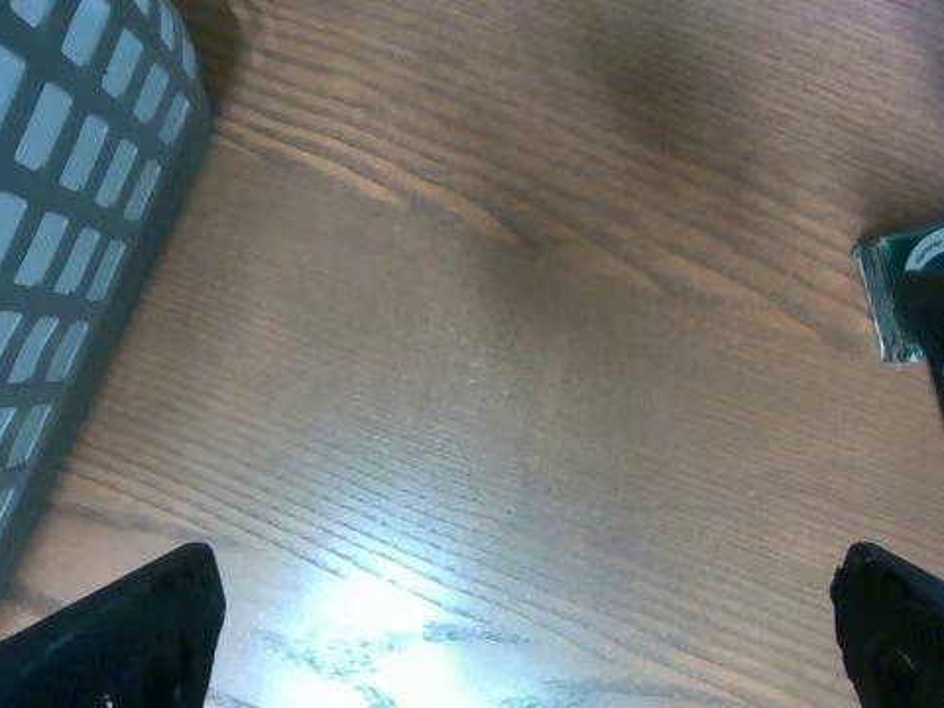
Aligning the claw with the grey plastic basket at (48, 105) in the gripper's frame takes 14.5 cm left and 5.6 cm up.
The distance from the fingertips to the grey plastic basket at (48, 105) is 20.8 cm.
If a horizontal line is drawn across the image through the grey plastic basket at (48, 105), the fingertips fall below it.
